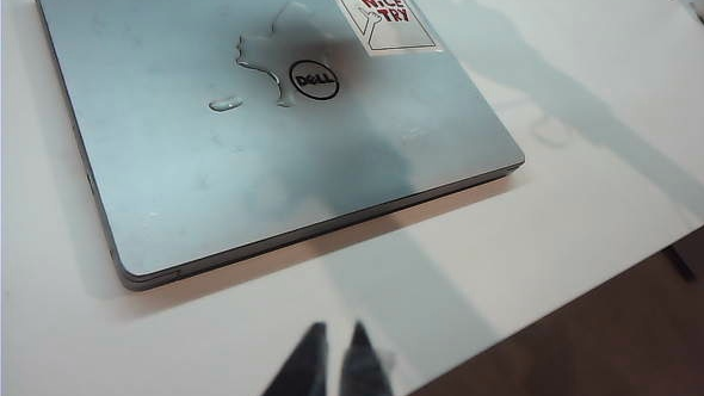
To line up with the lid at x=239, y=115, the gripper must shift left.
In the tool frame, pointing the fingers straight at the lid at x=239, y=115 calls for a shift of 9.6 cm to the left and 8.9 cm down.
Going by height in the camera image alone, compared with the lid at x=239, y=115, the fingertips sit lower.
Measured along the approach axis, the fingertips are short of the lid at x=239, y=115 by 25.6 cm.
